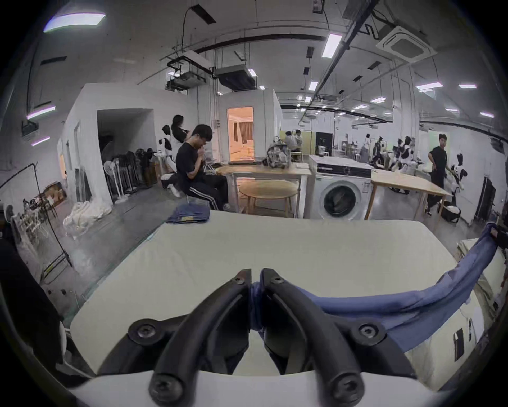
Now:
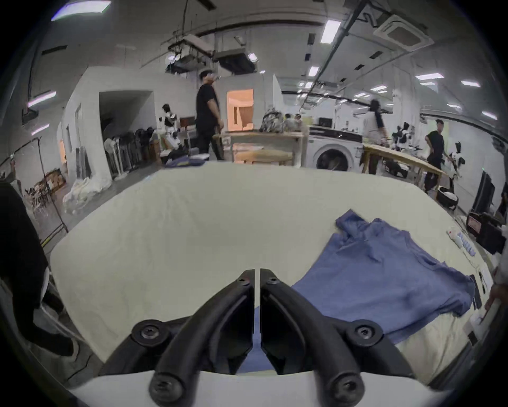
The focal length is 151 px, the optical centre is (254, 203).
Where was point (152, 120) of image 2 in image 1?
[152, 140]
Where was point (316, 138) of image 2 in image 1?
[324, 176]
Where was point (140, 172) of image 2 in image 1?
[141, 196]
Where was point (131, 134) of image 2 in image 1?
[131, 154]
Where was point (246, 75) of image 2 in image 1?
[246, 92]
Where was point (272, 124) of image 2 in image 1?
[277, 158]
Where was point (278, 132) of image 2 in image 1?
[284, 167]
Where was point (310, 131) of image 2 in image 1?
[318, 168]
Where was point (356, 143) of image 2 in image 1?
[364, 178]
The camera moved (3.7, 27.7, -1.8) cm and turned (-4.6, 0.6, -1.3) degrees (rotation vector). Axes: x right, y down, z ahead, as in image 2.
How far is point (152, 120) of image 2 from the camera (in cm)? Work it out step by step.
Same point in image 1: (152, 140)
Lens distortion: too large to triangulate
Estimated depth ≈ 353.6 cm
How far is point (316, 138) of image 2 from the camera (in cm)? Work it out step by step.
Same point in image 1: (324, 176)
Lens distortion: too large to triangulate
Estimated depth ≈ 128.3 cm
